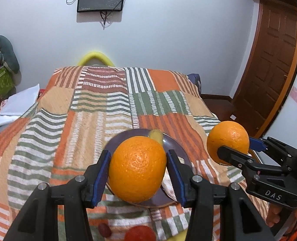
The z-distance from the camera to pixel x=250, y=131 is 1.500m.
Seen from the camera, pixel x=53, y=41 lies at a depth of 0.835m.
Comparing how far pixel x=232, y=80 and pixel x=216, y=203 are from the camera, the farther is pixel x=232, y=80.
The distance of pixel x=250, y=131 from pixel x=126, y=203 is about 1.984m.
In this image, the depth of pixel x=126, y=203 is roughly 0.204m.
